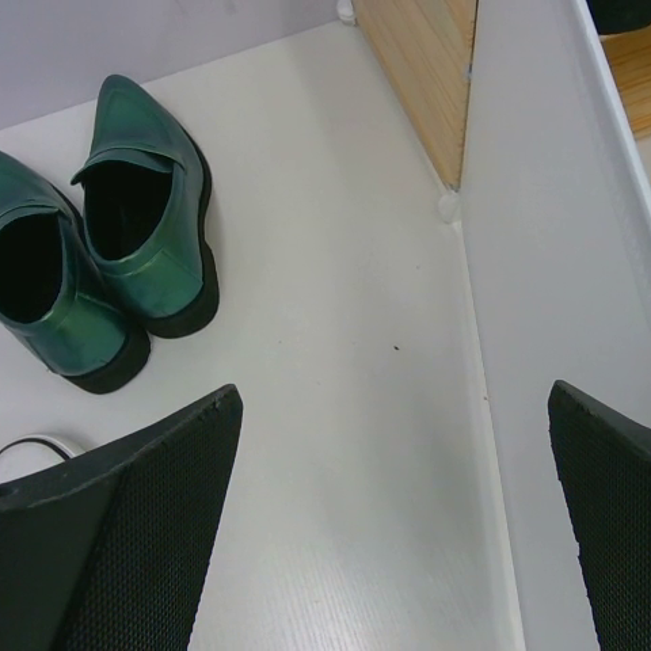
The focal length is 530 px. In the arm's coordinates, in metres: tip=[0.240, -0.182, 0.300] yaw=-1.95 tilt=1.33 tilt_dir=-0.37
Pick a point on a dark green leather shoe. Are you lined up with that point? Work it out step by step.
Dark green leather shoe: pixel (38, 281)
Where the gripper would land if lowered vertically: (411, 513)
Error right in the image ≈ -0.307 m
Error up in the image ≈ 0.178 m
Image right, in the arm's axes = (cos(yaw), sin(yaw)) = (cos(-1.95), sin(-1.95)) = (-0.370, -0.929)
Image up, in the arm's axes = (-sin(yaw), cos(yaw)) = (0.929, -0.370)
Move = error right × image right + error up × image up = -0.307 × (-0.370, -0.929) + 0.178 × (0.929, -0.370) = (0.279, 0.219) m
Goal = tip + move = (0.240, -0.182) + (0.279, 0.219) = (0.519, 0.037) m
Distance to move = √(0.279² + 0.219²) = 0.355 m
Lined up (within 0.02 m)? 0.355 ≥ 0.02, so no
